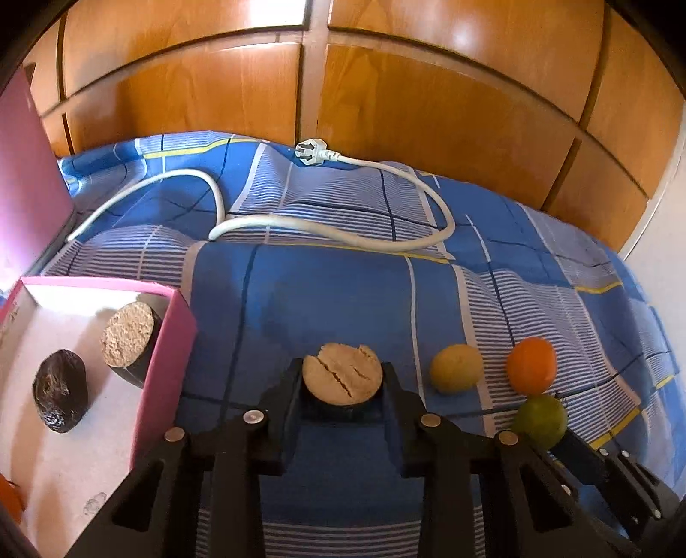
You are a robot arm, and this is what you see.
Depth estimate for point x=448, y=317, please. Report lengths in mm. 153 mm or so.
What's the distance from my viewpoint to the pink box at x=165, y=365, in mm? It's roughly 85 mm from the lens.
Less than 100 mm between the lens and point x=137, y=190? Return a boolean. False
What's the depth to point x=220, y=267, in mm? I'd estimate 135 mm.
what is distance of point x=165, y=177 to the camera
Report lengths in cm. Estimated at 21.3 cm.
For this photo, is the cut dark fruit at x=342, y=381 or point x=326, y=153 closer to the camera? Looks like the cut dark fruit at x=342, y=381.
